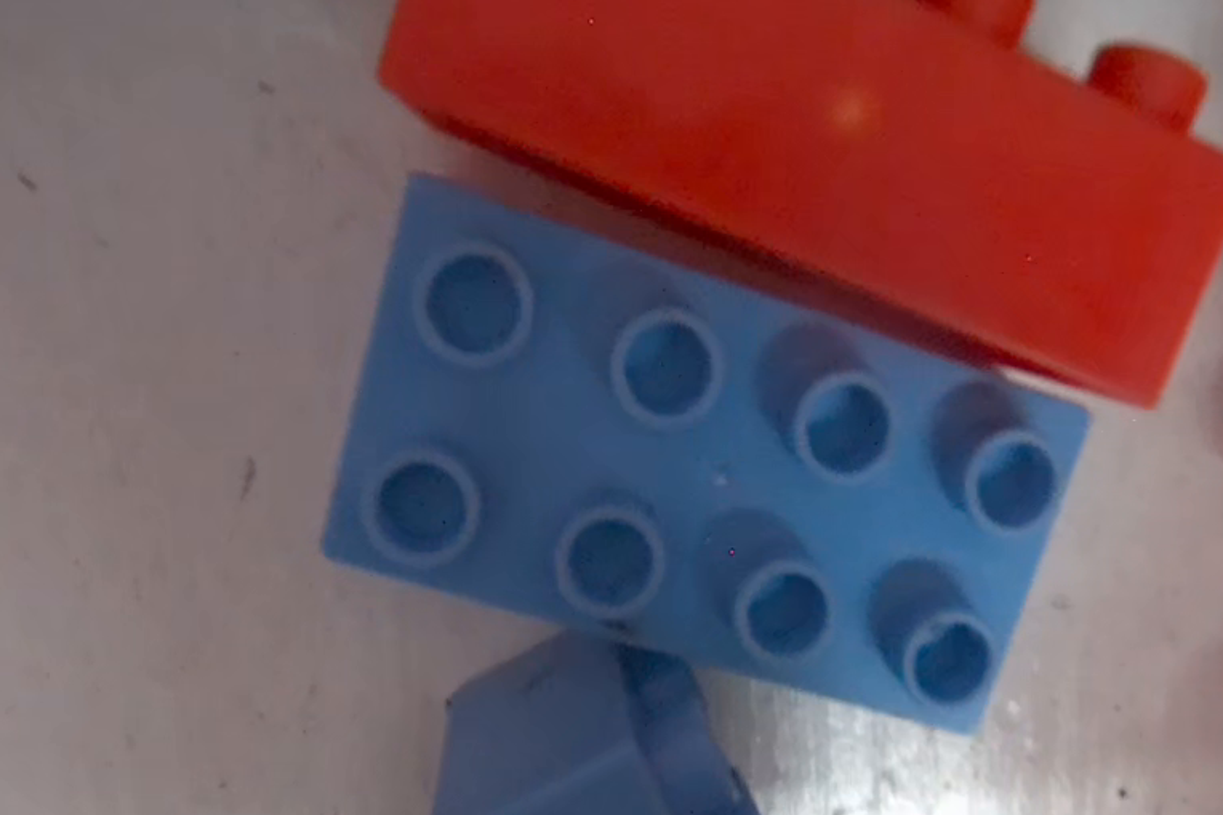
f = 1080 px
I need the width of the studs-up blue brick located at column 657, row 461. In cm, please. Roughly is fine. About 3 centimeters.
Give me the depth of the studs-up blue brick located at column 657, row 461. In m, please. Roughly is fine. About 0.10 meters.
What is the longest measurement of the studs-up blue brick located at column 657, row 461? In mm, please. About 63 millimeters.
